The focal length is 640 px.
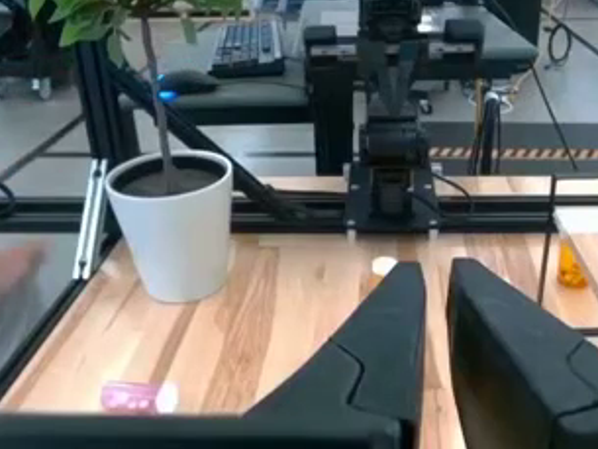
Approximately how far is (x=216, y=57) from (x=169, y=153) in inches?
23.74

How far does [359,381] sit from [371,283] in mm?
660

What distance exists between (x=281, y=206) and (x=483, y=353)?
0.764m

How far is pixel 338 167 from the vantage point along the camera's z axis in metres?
1.248

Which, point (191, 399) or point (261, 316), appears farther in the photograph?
point (261, 316)

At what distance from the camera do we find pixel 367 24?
2.010 feet

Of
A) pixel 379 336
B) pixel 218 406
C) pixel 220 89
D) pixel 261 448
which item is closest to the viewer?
pixel 261 448

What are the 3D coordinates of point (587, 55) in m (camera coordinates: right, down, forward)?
(1.812, -1.057, 3.740)

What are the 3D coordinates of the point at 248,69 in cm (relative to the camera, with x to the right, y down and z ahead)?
(-9.5, -30.0, 122.7)

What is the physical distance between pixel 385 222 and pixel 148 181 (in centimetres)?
29.4

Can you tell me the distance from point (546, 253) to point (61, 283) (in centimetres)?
55.8

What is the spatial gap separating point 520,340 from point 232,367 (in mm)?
564

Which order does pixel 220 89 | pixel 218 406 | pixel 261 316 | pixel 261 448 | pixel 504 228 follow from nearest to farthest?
pixel 261 448, pixel 218 406, pixel 261 316, pixel 504 228, pixel 220 89

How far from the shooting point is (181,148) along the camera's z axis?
76.8cm

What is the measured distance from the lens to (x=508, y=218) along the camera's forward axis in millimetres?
797

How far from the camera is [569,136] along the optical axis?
263.6cm

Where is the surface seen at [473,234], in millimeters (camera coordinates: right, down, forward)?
(223, 12, 788)

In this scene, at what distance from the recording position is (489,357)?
80 mm

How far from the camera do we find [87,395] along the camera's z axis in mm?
605

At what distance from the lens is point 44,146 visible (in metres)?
3.335

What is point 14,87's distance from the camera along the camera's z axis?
425.1cm

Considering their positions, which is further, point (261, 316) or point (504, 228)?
point (504, 228)

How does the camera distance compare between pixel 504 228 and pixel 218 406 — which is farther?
pixel 504 228
